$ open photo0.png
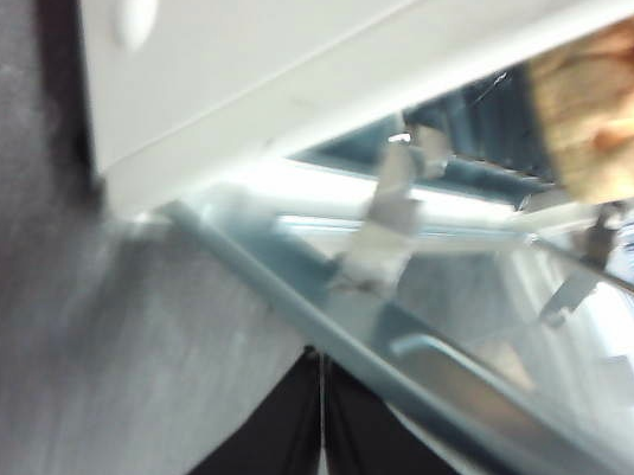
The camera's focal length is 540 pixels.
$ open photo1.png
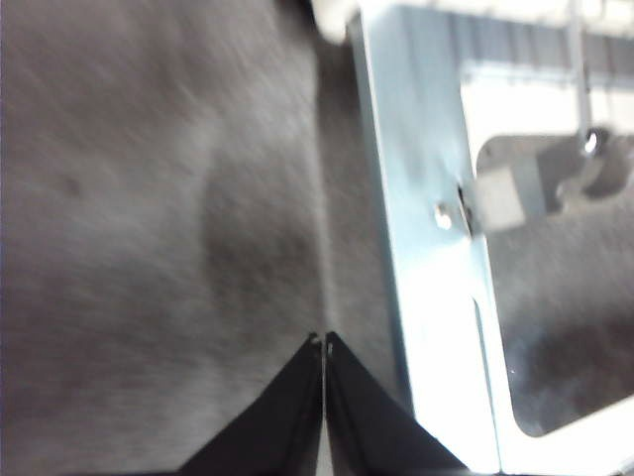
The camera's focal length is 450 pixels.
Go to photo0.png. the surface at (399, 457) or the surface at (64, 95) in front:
The surface at (399, 457).
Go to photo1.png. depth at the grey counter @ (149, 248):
127 mm.
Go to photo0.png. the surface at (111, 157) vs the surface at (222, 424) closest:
The surface at (111, 157).
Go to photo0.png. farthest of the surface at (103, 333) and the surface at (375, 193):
The surface at (103, 333).
